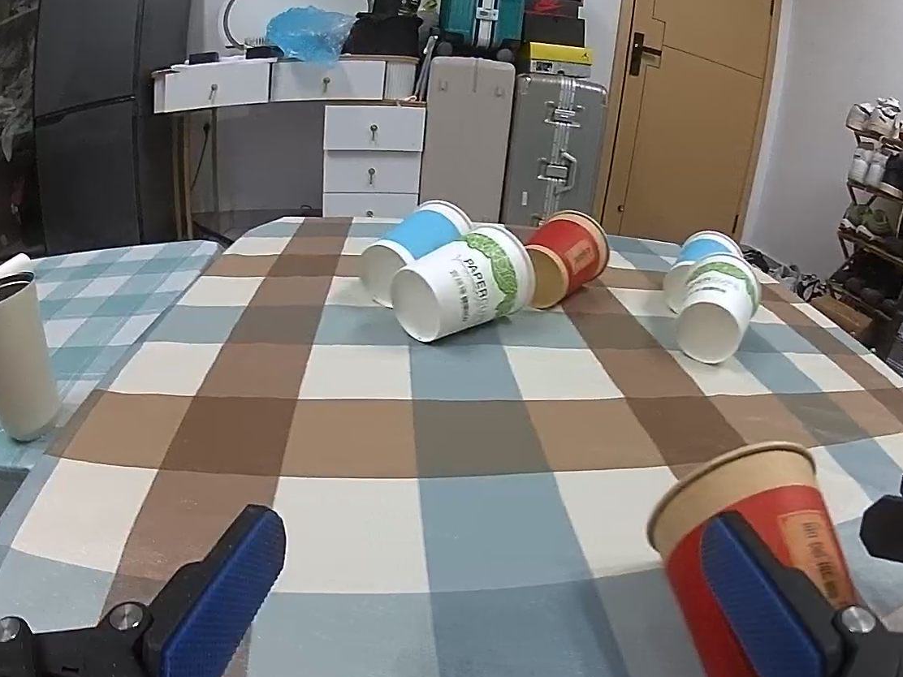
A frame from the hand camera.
By the rule that equal-sized things look smaller with distance, which of two equal-sized objects at these positions would seem largest, the red-and-kraft paper cup at (768, 485) or the red cup at (569, 250)?
the red-and-kraft paper cup

If the red cup at (569, 250)'s image x-coordinate (increasing rightward) were mistakenly reported using the red-and-kraft paper cup at (768, 485)'s, would the value be too small or too large?
too large

To have a horizontal scan of the image reach the red cup at (569, 250) before the red-and-kraft paper cup at (768, 485), should it begin at the right or left edge?
left

